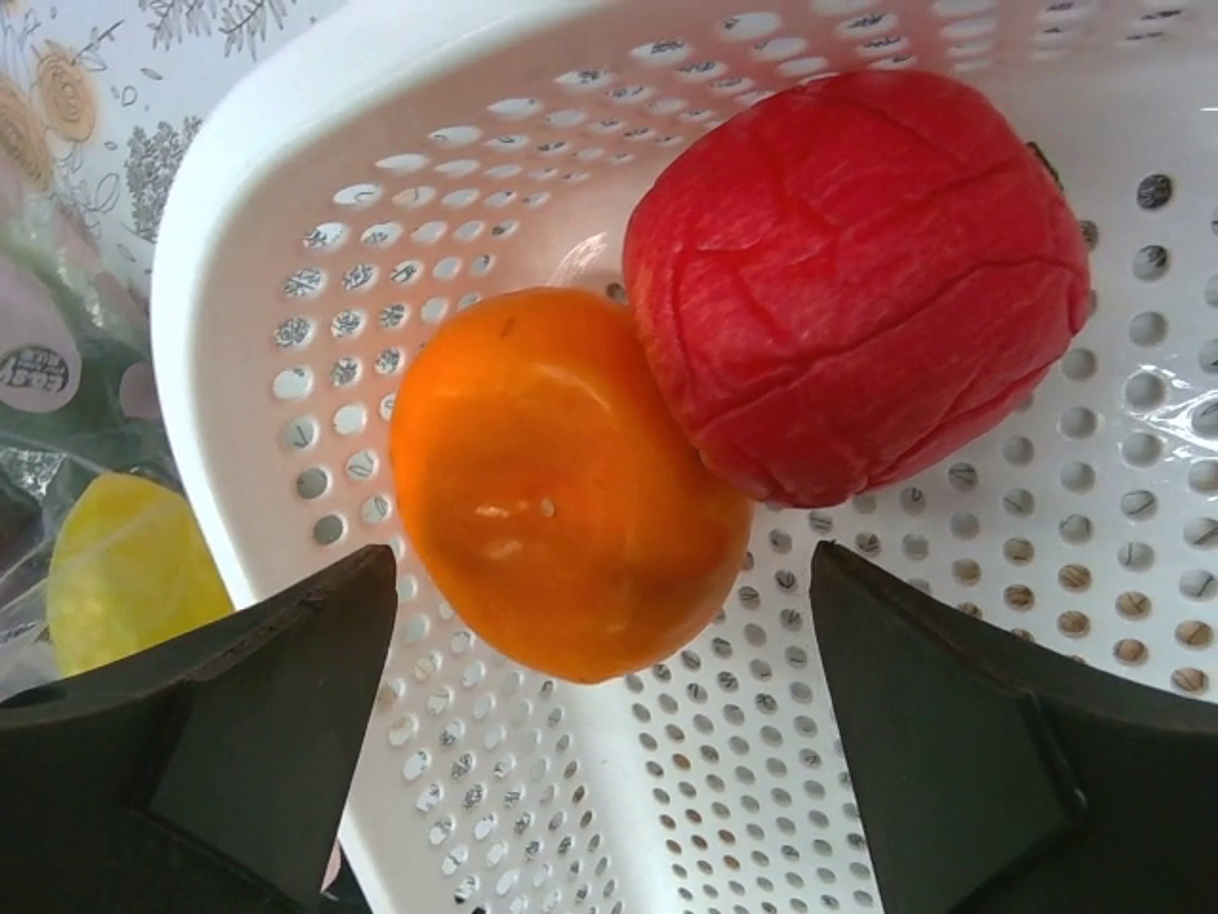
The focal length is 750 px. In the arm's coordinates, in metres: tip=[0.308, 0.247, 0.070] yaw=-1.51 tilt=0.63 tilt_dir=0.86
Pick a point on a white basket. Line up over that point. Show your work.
White basket: pixel (467, 147)
Going straight down, the gripper lands at: (602, 561)
Error right in the picture ≈ -0.016 m
Error up in the picture ≈ 0.076 m
Picture right, in the arm's axes = (cos(yaw), sin(yaw)) = (cos(-1.51), sin(-1.51)) = (0.061, -0.998)
Picture up, in the arm's axes = (-sin(yaw), cos(yaw)) = (0.998, 0.061)
Move = error right × picture right + error up × picture up = -0.016 × (0.061, -0.998) + 0.076 × (0.998, 0.061) = (0.075, 0.021) m
Target = tip + move = (0.308, 0.247) + (0.075, 0.021) = (0.383, 0.268) m
Distance to move = √(0.075² + 0.021²) = 0.078 m
Lined up before the move (within 0.02 m)? 0.078 ≥ 0.02, so no
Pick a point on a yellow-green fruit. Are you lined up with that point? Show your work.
Yellow-green fruit: pixel (134, 581)
Going straight down, the gripper lands at: (602, 561)
Error right in the picture ≈ -0.145 m
Error up in the picture ≈ -0.041 m
Picture right, in the arm's axes = (cos(yaw), sin(yaw)) = (cos(-1.51), sin(-1.51)) = (0.061, -0.998)
Picture up, in the arm's axes = (-sin(yaw), cos(yaw)) = (0.998, 0.061)
Move = error right × picture right + error up × picture up = -0.145 × (0.061, -0.998) + (-0.041) × (0.998, 0.061) = (-0.050, 0.142) m
Target = tip + move = (0.308, 0.247) + (-0.050, 0.142) = (0.258, 0.389) m
Distance to move = √((-0.050)² + 0.142²) = 0.151 m
Lined up (within 0.02 m)? 0.151 ≥ 0.02, so no
